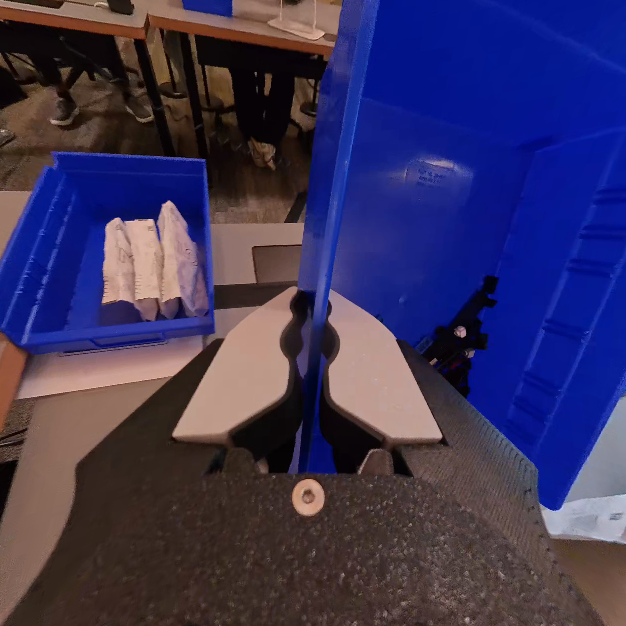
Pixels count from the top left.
The blue bin at pixel x=477, y=202 and the table at pixel x=99, y=374 sit about 17.7 inches from each other.
The estimated depth of pixel x=103, y=120 from the camera is 73.1 inches.
In camera coordinates, the blue bin at pixel x=477, y=202 has a depth of 8.3 inches.
Between the table at pixel x=99, y=374 and pixel x=413, y=277, the more distant from the lens is the table at pixel x=99, y=374.
Between pixel x=17, y=104 and pixel x=232, y=334, the object deeper in the scene is pixel x=17, y=104.
The estimated depth of pixel x=336, y=275 from the camera is 7.7 inches.
Measured from the camera, pixel x=611, y=282 is 6.9 inches away.
The camera depth at pixel x=494, y=279 is 9.3 inches.
